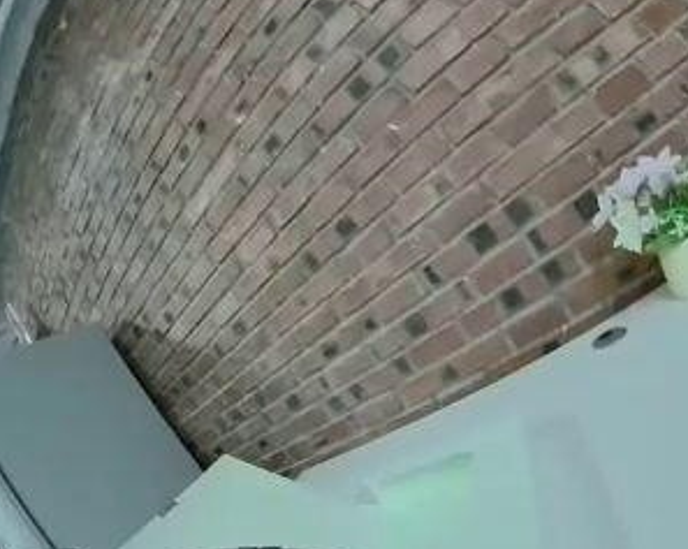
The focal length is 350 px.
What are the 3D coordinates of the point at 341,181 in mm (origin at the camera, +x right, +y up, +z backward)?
(-2, 183, -718)

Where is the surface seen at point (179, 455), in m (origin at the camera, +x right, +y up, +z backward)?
(-0.486, -0.533, -0.874)

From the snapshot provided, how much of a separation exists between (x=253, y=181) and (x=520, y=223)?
533 mm

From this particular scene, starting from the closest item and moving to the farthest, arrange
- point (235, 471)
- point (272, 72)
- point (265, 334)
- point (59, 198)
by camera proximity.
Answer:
point (235, 471)
point (272, 72)
point (265, 334)
point (59, 198)

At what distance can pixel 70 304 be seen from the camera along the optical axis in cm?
111.3

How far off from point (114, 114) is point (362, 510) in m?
1.168

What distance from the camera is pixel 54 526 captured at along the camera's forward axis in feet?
1.558

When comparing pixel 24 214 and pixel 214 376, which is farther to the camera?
pixel 24 214

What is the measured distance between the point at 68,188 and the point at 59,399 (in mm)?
743

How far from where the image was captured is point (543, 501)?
0.295 metres

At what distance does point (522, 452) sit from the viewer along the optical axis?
39.4 cm

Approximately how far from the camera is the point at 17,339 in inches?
45.53

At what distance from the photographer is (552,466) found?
0.335 meters

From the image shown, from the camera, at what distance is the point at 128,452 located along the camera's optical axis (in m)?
0.752

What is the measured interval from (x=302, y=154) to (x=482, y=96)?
350 mm

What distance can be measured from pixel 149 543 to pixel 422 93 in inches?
33.33

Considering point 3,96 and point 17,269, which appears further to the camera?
point 17,269

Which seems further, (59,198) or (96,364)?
(59,198)

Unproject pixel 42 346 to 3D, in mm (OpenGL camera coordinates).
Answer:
(-844, -158, -751)

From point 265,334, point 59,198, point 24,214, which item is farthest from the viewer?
point 24,214

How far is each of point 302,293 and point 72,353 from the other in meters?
0.717

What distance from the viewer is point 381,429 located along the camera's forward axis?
75.6cm

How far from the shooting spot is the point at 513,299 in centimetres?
64.0
